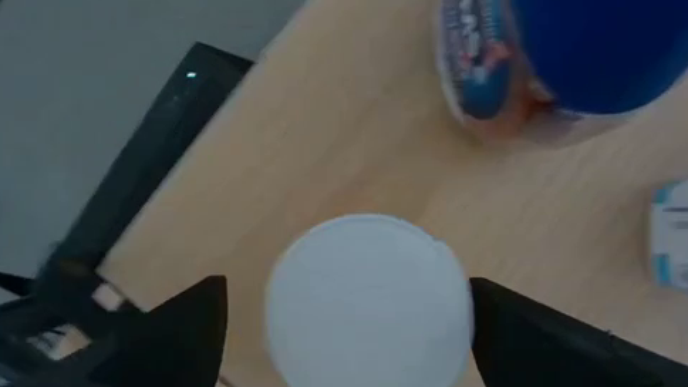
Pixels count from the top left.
Work out how far the white-capped bottle at pixel (x=368, y=316) is from the camera's viewpoint. I need it in m. The distance from the camera to the white-capped bottle at pixel (x=368, y=316) is 0.093 m.
Checking: how far is the surface at (x=321, y=192) from my camera right now (m)? The surface at (x=321, y=192) sits 0.162 m from the camera.
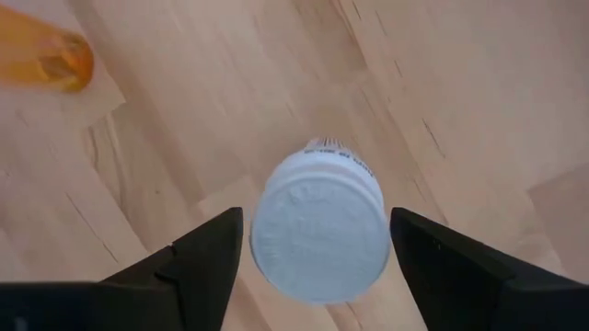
Work out how far the white medicine bottle at pixel (x=318, y=223) is from the camera's viewpoint. I need it in m. The distance from the camera to the white medicine bottle at pixel (x=318, y=223) is 0.089 m.
Checking: how far is the surface at (x=174, y=131) from my camera right now (m)? The surface at (x=174, y=131) sits 0.189 m from the camera.
